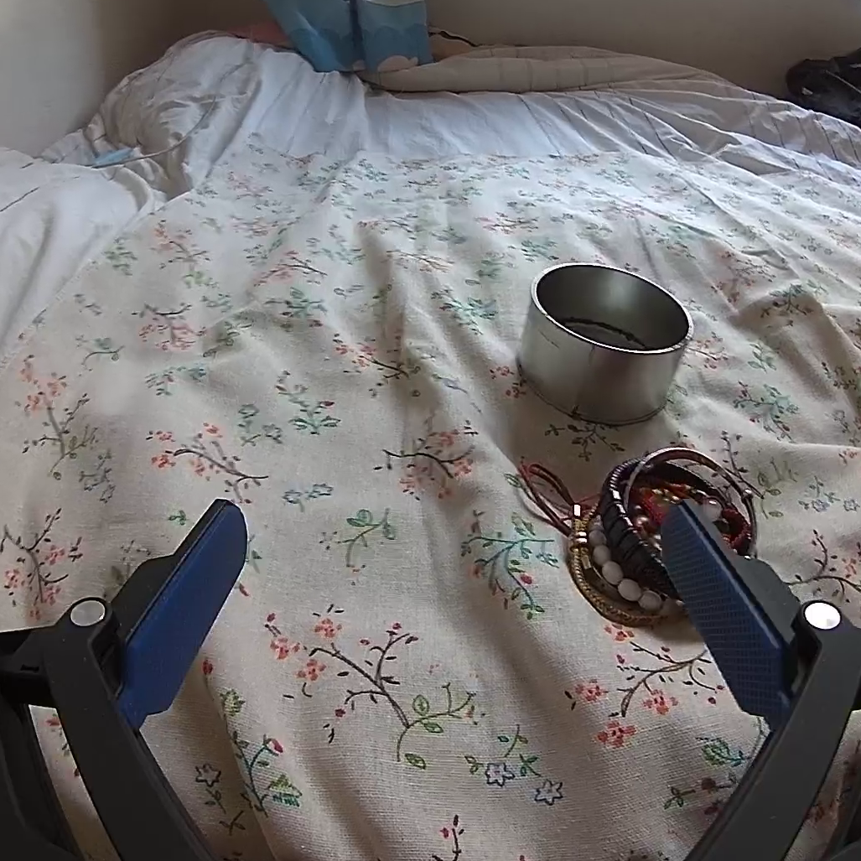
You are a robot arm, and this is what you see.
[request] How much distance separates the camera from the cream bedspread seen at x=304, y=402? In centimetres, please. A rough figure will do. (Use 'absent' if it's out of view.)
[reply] 29cm
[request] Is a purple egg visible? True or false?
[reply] false
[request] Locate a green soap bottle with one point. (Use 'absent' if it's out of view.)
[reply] absent
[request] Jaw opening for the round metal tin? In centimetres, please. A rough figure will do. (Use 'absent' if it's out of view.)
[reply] 9cm
